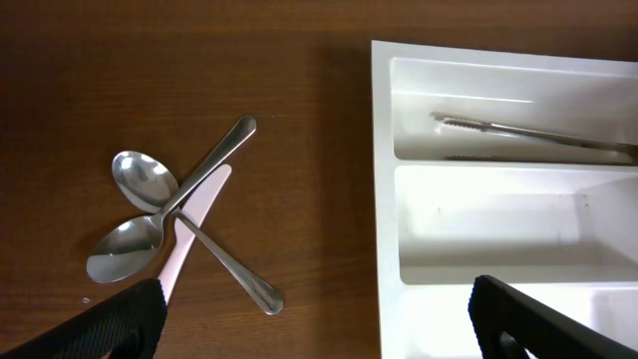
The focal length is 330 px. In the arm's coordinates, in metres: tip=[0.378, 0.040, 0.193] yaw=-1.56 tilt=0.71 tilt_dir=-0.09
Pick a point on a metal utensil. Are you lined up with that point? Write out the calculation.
Metal utensil: pixel (125, 250)
Going straight down, the gripper lands at: (297, 273)
Error right in the picture ≈ -0.143 m
Error up in the picture ≈ 0.017 m
Picture right, in the arm's axes = (cos(yaw), sin(yaw)) = (cos(-1.56), sin(-1.56)) = (0.011, -1.000)
Picture up, in the arm's axes = (-sin(yaw), cos(yaw)) = (1.000, 0.011)
Move = error right * picture right + error up * picture up = -0.143 * (0.011, -1.000) + 0.017 * (1.000, 0.011) = (0.015, 0.143) m
Goal = tip + move = (0.378, 0.040) + (0.015, 0.143) = (0.393, 0.183) m
Distance to move = sqrt(0.015^2 + 0.143^2) = 0.144 m
Lined up (within 0.02 m)? 0.144 >= 0.02, so no
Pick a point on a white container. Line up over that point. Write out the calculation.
White container: pixel (530, 223)
Going straight down, the gripper lands at: (297, 273)
Error right in the picture ≈ 0.236 m
Error up in the picture ≈ 0.049 m
Picture right, in the arm's axes = (cos(yaw), sin(yaw)) = (cos(-1.56), sin(-1.56)) = (0.011, -1.000)
Picture up, in the arm's axes = (-sin(yaw), cos(yaw)) = (1.000, 0.011)
Move = error right * picture right + error up * picture up = 0.236 * (0.011, -1.000) + 0.049 * (1.000, 0.011) = (0.052, -0.235) m
Goal = tip + move = (0.378, 0.040) + (0.052, -0.235) = (0.430, -0.195) m
Distance to move = sqrt(0.052^2 + (-0.235)^2) = 0.241 m
Lined up before the move (within 0.02 m)? 0.241 >= 0.02, so no
